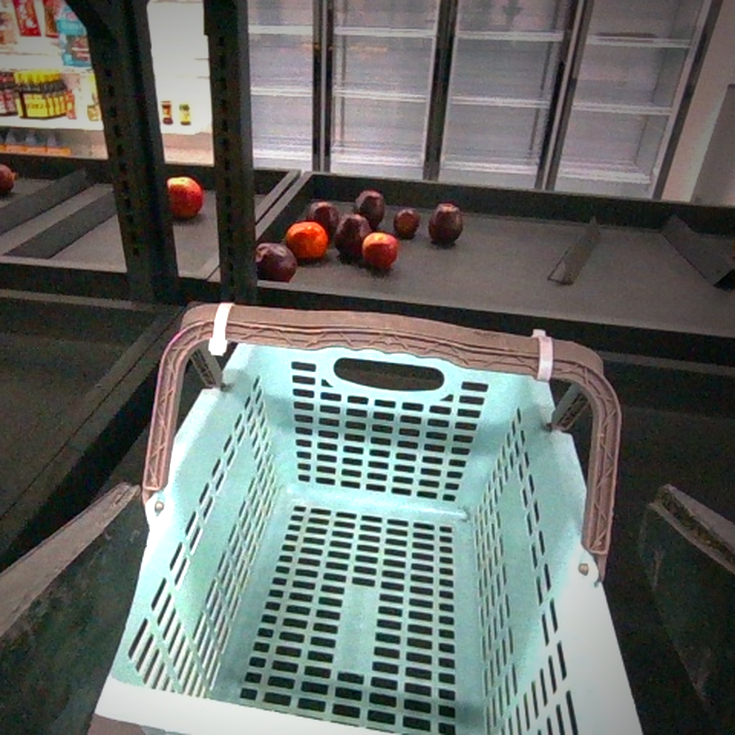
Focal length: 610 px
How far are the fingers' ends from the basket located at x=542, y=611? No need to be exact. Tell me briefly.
The basket located at x=542, y=611 is located 351 mm from the end effector's fingertips.
